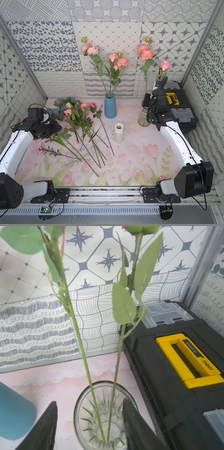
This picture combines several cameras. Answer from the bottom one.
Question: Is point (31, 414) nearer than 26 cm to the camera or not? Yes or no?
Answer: no

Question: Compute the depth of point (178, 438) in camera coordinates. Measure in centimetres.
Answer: roughly 25.7 cm

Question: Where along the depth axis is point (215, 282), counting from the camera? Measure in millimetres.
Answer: roughly 395 mm

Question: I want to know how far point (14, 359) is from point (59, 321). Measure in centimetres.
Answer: roughly 28.0 cm

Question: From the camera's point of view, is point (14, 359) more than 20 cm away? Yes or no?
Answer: yes

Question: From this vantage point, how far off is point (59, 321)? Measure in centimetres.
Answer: roughly 40.5 cm

